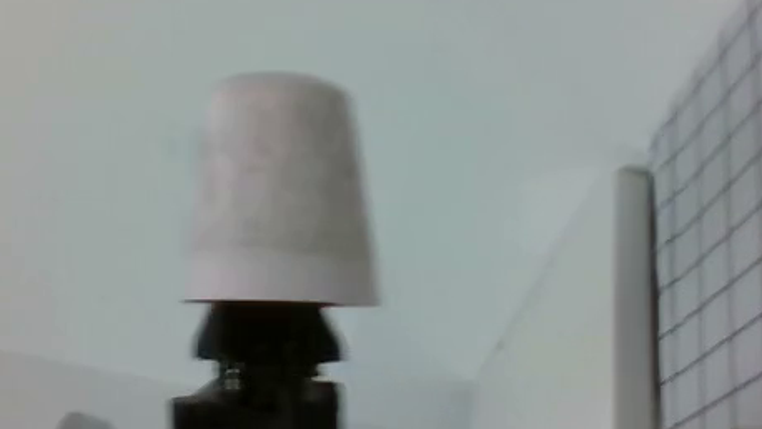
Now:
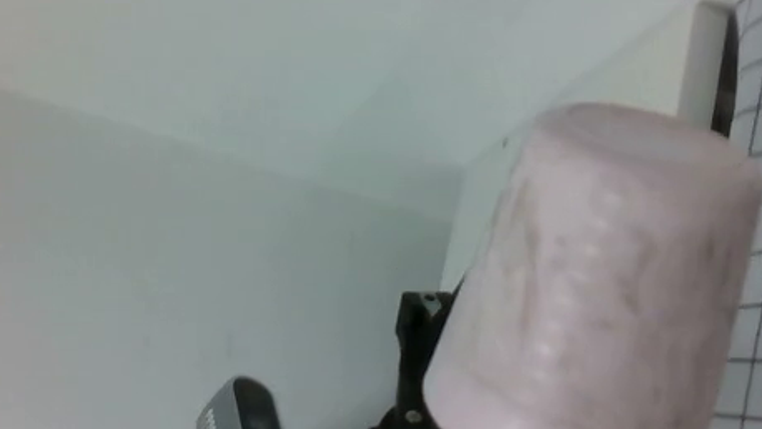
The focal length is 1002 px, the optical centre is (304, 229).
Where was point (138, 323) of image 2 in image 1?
out of view
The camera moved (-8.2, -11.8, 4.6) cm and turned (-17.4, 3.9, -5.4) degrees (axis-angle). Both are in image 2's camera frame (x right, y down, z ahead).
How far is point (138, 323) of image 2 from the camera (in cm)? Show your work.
Same point in image 1: out of view, so can't triangulate
Depth by eye ≈ 142.6 cm
